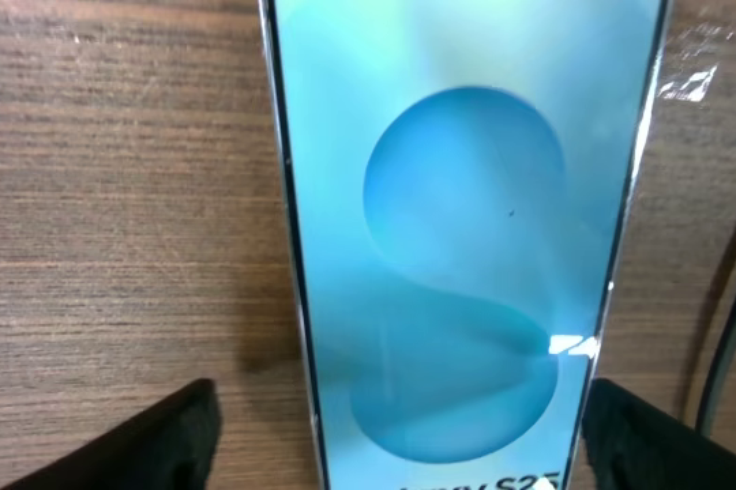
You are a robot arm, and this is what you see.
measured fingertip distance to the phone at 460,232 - 4.0 centimetres.
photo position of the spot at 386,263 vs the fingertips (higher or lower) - Higher.
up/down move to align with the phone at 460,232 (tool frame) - Up: 3.8 centimetres.
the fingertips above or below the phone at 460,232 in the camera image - Below.
